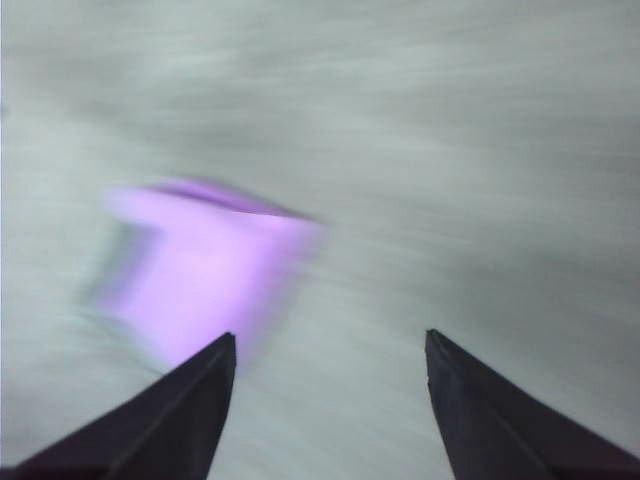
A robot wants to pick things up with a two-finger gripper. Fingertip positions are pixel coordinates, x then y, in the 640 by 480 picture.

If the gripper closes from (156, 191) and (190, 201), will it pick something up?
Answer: No

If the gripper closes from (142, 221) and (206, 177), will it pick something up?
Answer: No

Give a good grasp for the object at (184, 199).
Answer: [[164, 233], [186, 160]]

